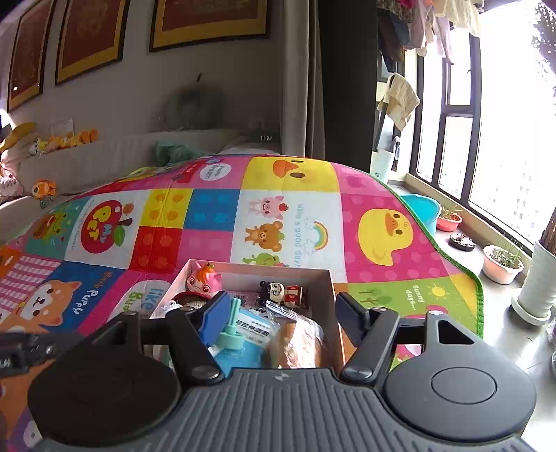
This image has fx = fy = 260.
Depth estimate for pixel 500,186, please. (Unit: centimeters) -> roughly 162.5 centimeters
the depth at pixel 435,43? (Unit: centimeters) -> roughly 156.3 centimeters
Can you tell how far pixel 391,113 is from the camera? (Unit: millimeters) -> roughly 1228 millimeters
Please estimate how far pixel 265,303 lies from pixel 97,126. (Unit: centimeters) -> roughly 165.1 centimeters
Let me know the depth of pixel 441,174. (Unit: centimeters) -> roughly 259.2 centimeters
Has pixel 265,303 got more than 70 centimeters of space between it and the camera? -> no
